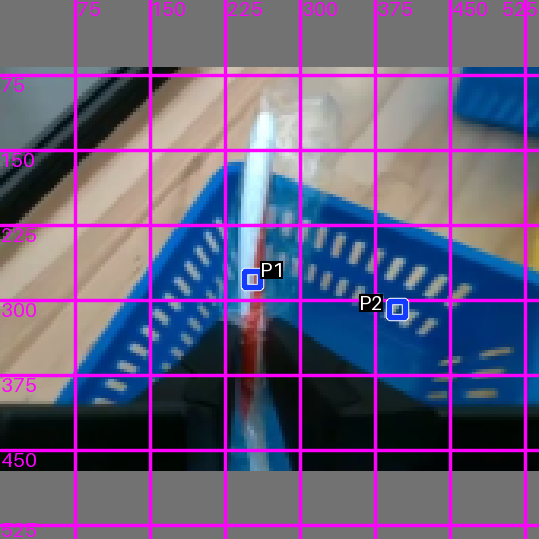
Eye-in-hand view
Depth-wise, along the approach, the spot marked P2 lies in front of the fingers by 0.031 m.
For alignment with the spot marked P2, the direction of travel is right.
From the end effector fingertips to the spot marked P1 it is 0.017 m.
